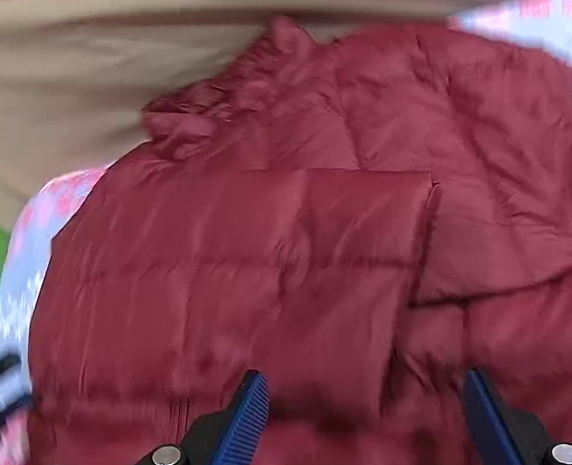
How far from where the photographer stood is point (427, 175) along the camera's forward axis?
15.9 cm

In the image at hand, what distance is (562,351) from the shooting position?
115mm

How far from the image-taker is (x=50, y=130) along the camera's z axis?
0.42 metres

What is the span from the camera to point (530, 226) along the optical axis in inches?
5.50

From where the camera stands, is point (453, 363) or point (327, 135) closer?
point (453, 363)

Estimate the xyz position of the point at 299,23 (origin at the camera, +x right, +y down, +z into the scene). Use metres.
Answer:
(0.003, -0.182, 0.309)

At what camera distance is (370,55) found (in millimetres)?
240

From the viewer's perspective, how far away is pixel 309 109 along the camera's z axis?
239 millimetres

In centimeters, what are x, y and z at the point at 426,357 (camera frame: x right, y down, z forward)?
(5.4, 4.9, 14.1)

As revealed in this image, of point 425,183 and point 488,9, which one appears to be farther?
point 488,9

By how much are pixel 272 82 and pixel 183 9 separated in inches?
4.42

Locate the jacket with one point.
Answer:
(299, 266)

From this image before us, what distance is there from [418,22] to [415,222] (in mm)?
237

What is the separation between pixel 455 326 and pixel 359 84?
15.5 centimetres

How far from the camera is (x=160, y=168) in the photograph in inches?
13.91

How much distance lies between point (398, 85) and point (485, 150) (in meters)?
0.07

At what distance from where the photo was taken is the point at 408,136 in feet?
0.61
